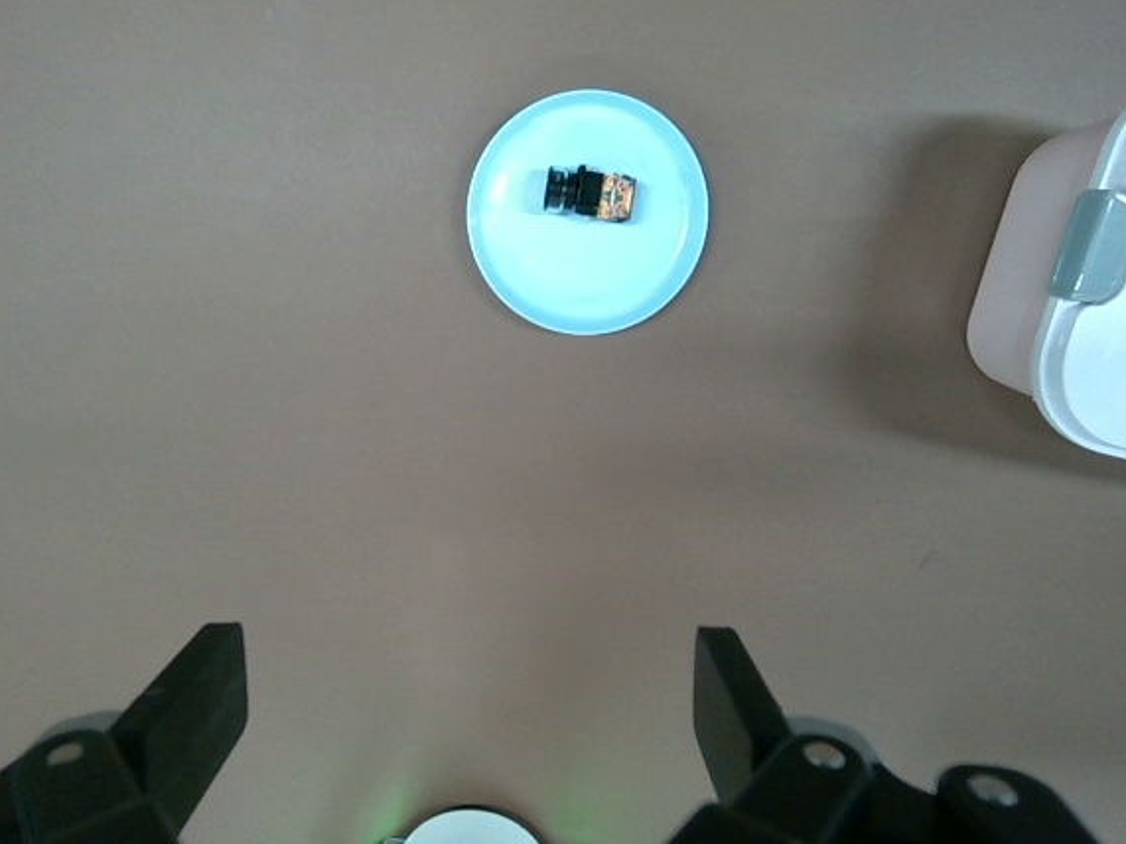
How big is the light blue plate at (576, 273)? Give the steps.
Physical span ≈ 18.5 cm
Edge pixels: (587, 91), (587, 334)
Span in pixels = 334 - 91 = 243 px
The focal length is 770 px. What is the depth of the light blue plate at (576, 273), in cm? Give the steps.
Distance = focal length · physical span / span in pixels = 770 · 18.5 / 243 = 58.6 cm
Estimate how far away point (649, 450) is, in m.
0.643
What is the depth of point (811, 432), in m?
0.634
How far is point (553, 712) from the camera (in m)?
0.693
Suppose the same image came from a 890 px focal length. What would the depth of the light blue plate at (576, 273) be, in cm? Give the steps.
Distance = focal length · physical span / span in pixels = 890 · 18.5 / 243 = 67.8 cm
